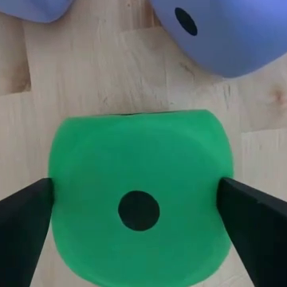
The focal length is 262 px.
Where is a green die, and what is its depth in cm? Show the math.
Location: (139, 195)
Edge pixels: (54, 206), (215, 197)
Size in the image = sqrt((215 - 54)^2 + (206 - 197)^2) = 161 px
True size ≈ 6.5 cm
Depth = focal length * true size / size in the image = 262 * 6.5 / 161 = 10.6 cm
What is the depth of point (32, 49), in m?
0.12
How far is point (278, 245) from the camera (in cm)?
7.2
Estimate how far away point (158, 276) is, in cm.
10.8
